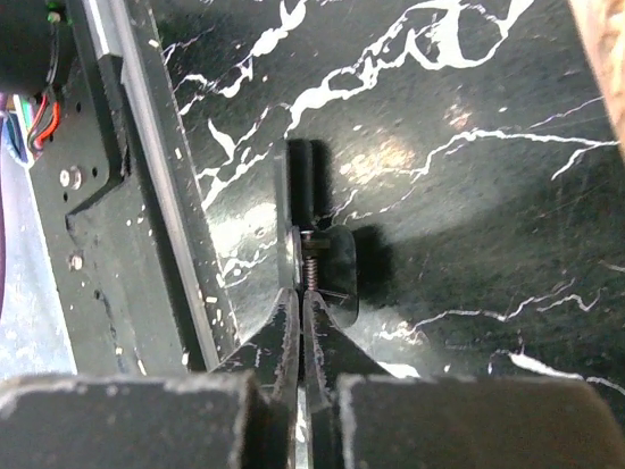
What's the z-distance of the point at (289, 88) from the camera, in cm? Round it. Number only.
18
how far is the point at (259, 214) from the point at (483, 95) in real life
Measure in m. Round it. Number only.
0.10
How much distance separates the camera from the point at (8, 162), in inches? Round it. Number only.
14
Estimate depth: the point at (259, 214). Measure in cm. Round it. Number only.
19
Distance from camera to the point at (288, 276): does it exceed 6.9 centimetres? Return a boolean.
True
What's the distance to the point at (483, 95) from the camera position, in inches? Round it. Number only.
5
